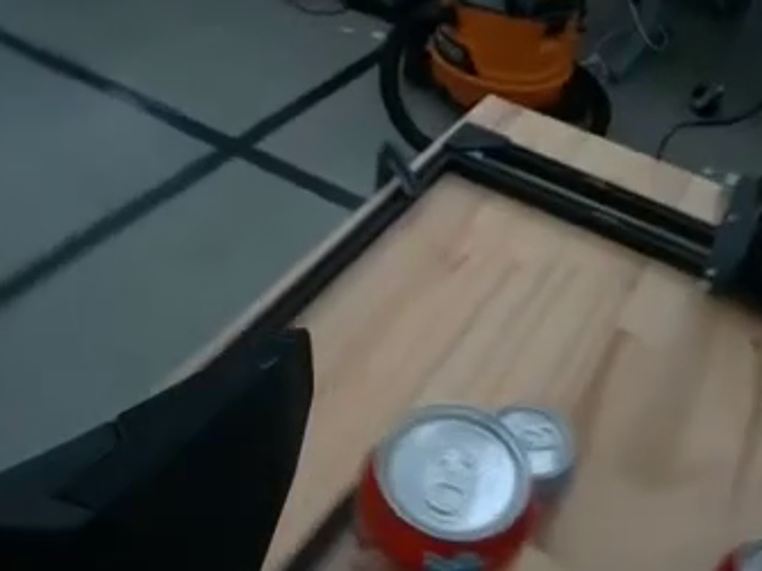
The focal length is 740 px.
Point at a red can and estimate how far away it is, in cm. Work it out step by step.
Location: (444, 494)
Edges: (358, 524), (531, 524)
Size in the image = 531 - 358 = 173 px
Actual size: about 5.9 cm
Distance = focal length * actual size / size in the image = 740 * 5.9 / 173 = 25.2 cm
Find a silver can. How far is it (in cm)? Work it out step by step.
Location: (540, 428)
Edges: (526, 408), (566, 490)
Size in the image = sqrt((566 - 526)^2 + (490 - 408)^2) = 91 px
Actual size: about 5.3 cm
Distance = focal length * actual size / size in the image = 740 * 5.3 / 91 = 43.1 cm
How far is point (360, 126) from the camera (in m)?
2.36
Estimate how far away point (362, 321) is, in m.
0.65
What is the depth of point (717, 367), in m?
0.68
